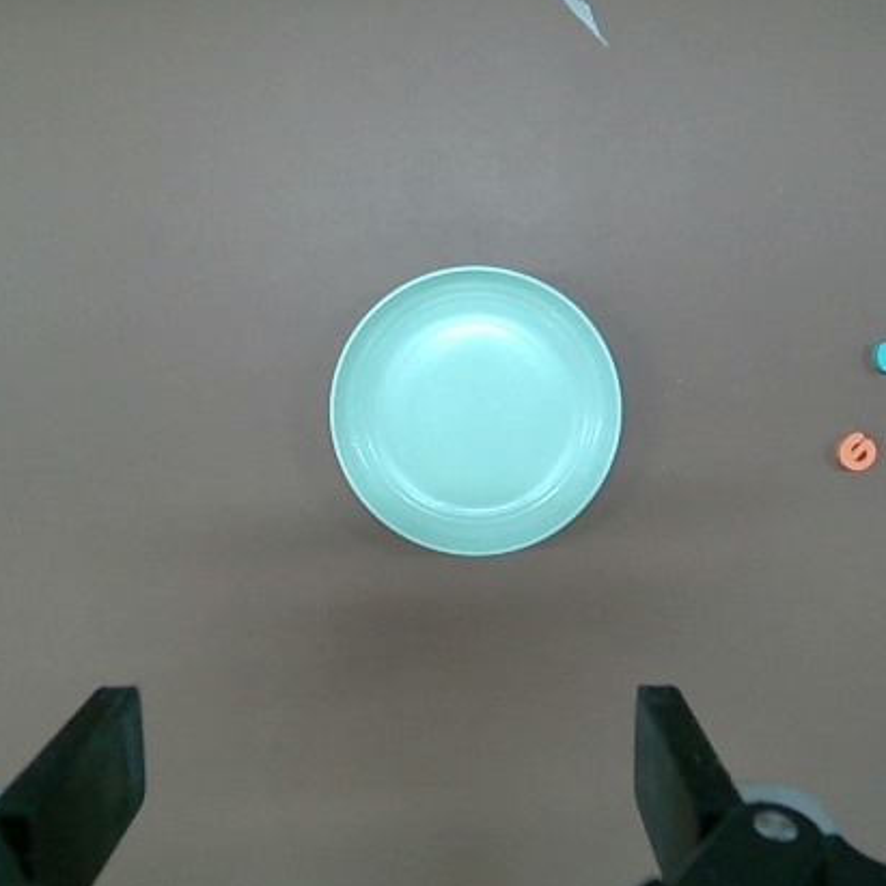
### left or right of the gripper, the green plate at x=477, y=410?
Right

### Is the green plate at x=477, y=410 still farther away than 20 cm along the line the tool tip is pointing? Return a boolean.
True

